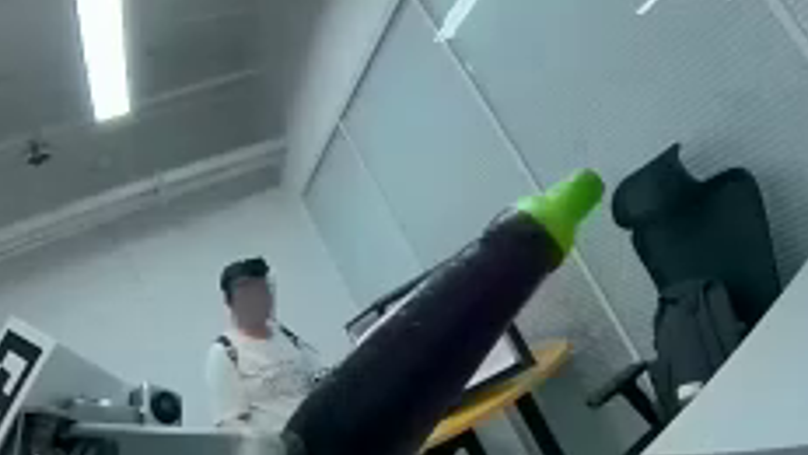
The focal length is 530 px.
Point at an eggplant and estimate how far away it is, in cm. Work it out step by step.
Pixel: (435, 309)
Edge pixels: (407, 297), (476, 366)
Size in the image = √((476 - 407)² + (366 - 297)²) = 98 px
Physical size ≈ 3.2 cm
Distance from the camera = focal length × physical size / size in the image = 530 × 3.2 / 98 = 17.3 cm
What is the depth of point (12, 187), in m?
3.58
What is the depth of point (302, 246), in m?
4.17
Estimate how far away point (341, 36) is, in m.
2.92
